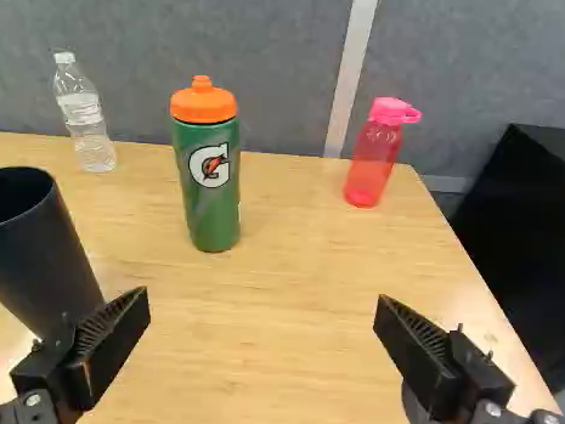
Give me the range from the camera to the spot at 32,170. 9.5 in
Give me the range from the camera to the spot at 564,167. 19.8 in
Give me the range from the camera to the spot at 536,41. 21.9 in
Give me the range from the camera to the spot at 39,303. 9.3 in
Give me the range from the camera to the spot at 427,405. 5.0 in
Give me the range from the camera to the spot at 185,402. 10.0 in
